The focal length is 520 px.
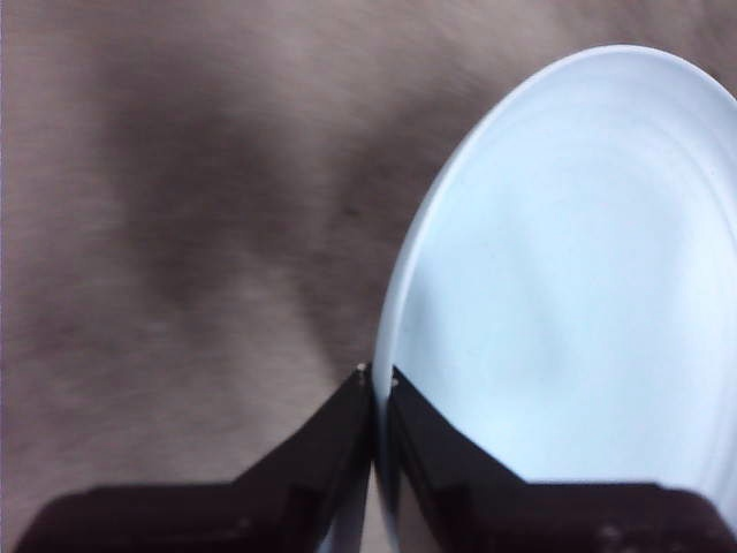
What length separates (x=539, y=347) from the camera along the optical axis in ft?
0.582

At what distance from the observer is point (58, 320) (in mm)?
203

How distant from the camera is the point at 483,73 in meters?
0.254

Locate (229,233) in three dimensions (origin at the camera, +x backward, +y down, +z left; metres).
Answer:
(-0.219, -0.019, 0.062)

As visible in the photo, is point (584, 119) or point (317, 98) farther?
point (317, 98)

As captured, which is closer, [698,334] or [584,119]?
[584,119]

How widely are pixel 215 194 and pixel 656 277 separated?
0.180 m

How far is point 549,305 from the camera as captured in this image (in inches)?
7.03

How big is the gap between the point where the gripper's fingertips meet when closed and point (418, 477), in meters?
0.051

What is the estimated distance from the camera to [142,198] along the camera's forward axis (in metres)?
0.215

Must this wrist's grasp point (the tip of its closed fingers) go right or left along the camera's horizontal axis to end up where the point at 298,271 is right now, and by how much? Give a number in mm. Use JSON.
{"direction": "left", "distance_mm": 33}

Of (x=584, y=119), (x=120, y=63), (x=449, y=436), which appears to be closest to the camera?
(x=449, y=436)

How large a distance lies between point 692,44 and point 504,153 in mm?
202

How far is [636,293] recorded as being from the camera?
0.199 meters

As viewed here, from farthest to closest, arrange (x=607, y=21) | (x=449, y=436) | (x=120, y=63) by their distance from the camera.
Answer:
1. (x=607, y=21)
2. (x=120, y=63)
3. (x=449, y=436)

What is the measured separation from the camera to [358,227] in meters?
0.230

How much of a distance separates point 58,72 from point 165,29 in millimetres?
48

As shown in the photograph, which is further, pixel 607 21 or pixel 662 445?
pixel 607 21

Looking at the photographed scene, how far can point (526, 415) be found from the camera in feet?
0.576

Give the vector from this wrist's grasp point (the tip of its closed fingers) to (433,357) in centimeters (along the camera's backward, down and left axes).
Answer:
(-2.2, -0.3, -1.7)

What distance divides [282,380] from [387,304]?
10.9 centimetres

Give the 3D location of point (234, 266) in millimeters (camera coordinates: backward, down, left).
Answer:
(-217, -5, 59)

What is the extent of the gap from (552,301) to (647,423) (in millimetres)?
69

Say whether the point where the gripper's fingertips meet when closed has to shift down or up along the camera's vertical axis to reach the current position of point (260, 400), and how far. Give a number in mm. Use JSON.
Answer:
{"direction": "down", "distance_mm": 23}

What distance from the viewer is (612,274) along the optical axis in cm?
19.2

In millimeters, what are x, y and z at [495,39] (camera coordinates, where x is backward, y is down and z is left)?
(-259, -117, -58)
